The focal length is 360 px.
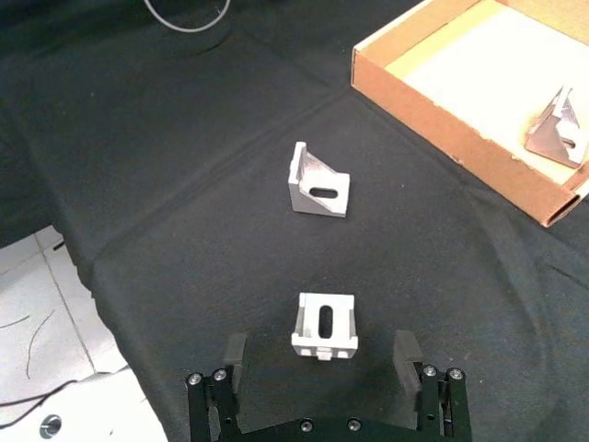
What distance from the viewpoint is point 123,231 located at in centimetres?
27.8

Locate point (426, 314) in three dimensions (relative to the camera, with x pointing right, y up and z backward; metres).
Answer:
(0.086, -0.060, -0.235)

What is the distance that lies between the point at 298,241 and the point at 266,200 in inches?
1.72

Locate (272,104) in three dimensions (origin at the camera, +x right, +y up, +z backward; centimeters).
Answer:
(-1.9, 10.6, -32.8)

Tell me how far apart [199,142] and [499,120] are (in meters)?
0.255

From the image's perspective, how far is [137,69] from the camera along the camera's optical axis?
36.2 centimetres

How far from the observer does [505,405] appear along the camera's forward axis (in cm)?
20.9

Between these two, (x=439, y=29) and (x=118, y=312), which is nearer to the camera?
(x=118, y=312)

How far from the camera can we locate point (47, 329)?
99.1cm

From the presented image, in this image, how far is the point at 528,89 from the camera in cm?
31.7

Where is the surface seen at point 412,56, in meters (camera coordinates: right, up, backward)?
(0.114, 0.158, -0.344)

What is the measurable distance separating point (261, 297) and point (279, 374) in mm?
50

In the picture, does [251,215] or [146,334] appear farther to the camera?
[251,215]

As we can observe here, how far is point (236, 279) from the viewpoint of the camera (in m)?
0.255

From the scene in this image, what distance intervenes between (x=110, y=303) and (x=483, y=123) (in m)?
0.325

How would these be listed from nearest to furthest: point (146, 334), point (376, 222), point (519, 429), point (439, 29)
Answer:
point (519, 429), point (146, 334), point (376, 222), point (439, 29)

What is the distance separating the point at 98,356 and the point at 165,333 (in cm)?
87.4

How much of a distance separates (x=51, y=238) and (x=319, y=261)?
1.135 m

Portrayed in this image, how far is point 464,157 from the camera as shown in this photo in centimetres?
27.6

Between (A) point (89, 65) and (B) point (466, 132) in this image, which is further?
(A) point (89, 65)

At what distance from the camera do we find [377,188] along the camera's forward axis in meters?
0.281

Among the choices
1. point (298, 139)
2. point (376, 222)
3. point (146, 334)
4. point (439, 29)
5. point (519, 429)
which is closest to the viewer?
point (519, 429)

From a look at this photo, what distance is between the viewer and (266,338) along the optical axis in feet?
0.771
